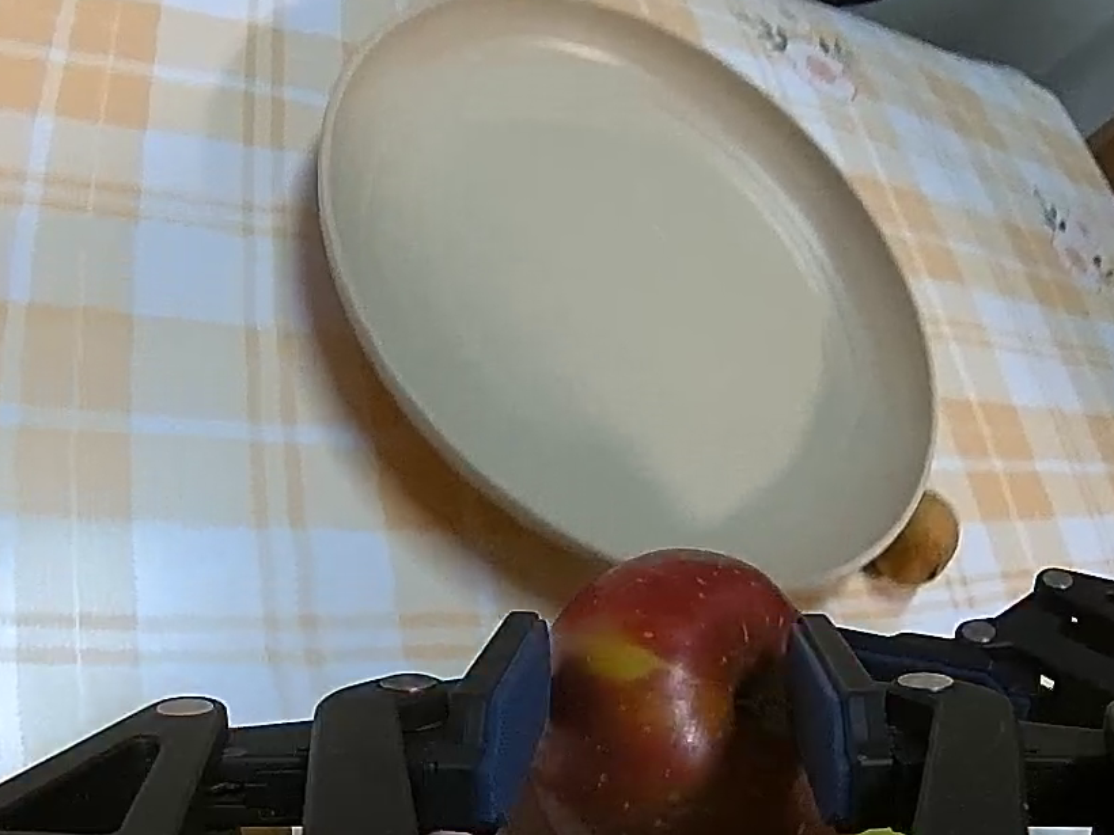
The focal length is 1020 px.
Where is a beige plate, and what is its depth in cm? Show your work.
Pixel: (597, 261)
Edge pixels: (365, 52), (890, 536)
Apparent size = √((890 − 365)² + (536 − 52)²) = 714 px
Real size ≈ 18.8 cm
Depth = focal length × real size / apparent size = 1020 × 18.8 / 714 = 26.9 cm
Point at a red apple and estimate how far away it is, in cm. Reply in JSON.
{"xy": [665, 763], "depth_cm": 14.3}
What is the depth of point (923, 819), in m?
0.08
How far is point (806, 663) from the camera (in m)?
0.14
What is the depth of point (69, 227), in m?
0.20
